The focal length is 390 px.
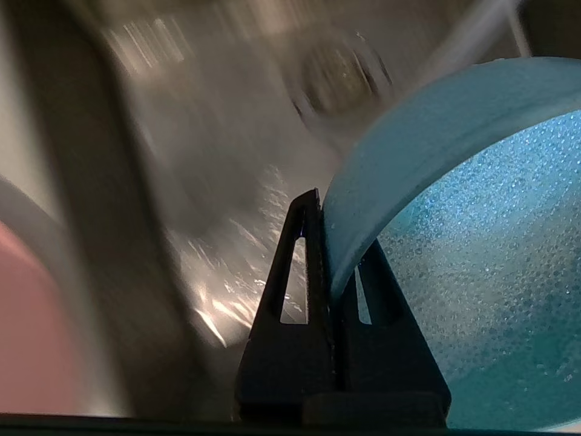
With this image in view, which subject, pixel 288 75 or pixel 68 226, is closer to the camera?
pixel 68 226

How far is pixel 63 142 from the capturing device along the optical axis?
248mm

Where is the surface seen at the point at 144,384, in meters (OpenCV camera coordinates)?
(-0.094, 0.107, 0.248)

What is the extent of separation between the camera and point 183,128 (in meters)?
0.430

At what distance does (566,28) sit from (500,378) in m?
0.423

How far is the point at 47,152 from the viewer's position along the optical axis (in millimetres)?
220

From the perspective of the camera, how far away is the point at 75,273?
207mm

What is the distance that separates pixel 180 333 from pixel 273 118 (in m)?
0.249

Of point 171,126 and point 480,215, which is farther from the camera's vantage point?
point 171,126

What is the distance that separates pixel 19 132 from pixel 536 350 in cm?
27.9

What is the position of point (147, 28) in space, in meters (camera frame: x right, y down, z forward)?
(-0.143, -0.191, 0.393)

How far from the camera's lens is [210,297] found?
0.419 m

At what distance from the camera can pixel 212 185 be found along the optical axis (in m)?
0.431

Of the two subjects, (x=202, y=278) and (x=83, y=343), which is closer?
(x=83, y=343)

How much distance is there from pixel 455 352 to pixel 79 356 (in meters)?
0.186

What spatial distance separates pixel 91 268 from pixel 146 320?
79mm

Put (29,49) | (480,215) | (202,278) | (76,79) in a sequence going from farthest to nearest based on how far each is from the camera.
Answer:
(202,278) > (76,79) > (29,49) > (480,215)

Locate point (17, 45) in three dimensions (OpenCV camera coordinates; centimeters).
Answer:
(-16.1, -10.2, 22.8)

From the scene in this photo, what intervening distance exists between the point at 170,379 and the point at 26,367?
0.121 metres

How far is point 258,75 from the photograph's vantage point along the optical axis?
1.457ft

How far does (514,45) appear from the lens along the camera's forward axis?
0.480 meters

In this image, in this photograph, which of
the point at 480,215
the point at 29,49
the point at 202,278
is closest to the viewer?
the point at 480,215

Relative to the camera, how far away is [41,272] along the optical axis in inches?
7.77
